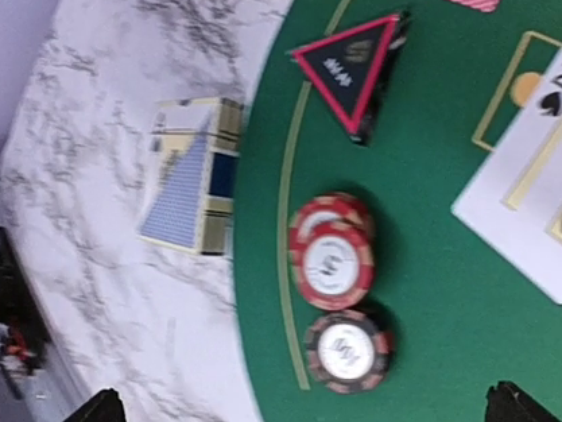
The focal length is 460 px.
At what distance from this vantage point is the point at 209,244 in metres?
0.259

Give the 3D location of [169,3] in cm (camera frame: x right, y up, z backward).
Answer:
(-9.0, 16.2, -33.5)

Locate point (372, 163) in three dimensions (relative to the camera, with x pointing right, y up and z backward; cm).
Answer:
(4.3, 2.2, -21.3)

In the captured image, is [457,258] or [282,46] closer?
[457,258]

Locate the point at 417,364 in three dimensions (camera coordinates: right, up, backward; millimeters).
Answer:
(59, -68, -191)

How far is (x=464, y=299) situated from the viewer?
0.181 metres

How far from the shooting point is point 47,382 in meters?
0.419

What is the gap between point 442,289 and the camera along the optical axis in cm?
18.7

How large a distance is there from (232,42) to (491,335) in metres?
0.226

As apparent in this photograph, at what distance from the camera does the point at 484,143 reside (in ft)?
0.592

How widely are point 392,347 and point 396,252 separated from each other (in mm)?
43

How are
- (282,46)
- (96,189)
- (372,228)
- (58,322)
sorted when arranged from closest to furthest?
(372,228), (282,46), (96,189), (58,322)

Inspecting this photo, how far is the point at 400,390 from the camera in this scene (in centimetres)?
19.5

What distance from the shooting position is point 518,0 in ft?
0.563

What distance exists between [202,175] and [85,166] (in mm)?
186

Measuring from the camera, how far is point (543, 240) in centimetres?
16.2

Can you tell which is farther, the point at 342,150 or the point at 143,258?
the point at 143,258

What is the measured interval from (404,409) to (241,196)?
0.469 feet

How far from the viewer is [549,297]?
159 mm

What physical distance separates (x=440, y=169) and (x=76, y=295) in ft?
1.081

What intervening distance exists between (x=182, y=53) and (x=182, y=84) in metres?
0.025

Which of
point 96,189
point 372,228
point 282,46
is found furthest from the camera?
point 96,189

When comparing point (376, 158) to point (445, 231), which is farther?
point (376, 158)
